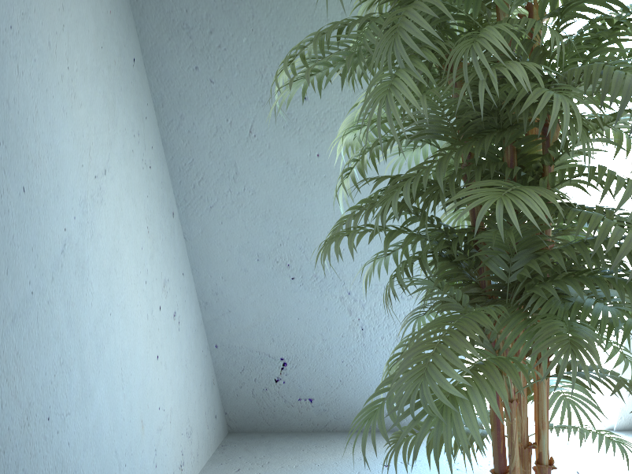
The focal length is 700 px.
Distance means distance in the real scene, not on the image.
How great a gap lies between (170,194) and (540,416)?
62.3 inches

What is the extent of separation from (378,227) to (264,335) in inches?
65.3

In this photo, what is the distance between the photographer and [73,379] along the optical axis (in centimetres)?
173

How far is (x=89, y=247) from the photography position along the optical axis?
183cm

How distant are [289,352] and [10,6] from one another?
6.50 ft

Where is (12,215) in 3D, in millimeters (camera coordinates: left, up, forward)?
(628, 45, 1453)

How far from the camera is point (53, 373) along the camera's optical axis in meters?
1.63

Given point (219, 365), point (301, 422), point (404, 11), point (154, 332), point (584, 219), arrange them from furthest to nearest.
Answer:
point (301, 422)
point (219, 365)
point (154, 332)
point (404, 11)
point (584, 219)

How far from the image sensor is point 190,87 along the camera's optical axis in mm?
2337

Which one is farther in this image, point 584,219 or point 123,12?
point 123,12

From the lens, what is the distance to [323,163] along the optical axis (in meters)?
2.49

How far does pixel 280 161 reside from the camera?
2496 millimetres

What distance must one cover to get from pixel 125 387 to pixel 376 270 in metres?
1.11

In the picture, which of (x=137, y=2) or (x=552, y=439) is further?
(x=552, y=439)

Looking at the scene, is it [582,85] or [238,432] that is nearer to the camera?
[582,85]

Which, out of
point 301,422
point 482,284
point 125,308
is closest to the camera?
point 482,284

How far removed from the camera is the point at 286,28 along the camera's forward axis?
7.20 ft

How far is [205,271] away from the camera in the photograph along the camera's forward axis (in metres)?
2.83

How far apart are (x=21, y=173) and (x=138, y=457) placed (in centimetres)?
107

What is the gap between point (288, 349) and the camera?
308cm

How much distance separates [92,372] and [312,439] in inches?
65.4

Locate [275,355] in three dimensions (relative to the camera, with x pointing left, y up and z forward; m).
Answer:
(0.18, -0.52, 3.10)

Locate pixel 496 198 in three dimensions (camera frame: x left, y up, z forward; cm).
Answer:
(-28, 6, 109)
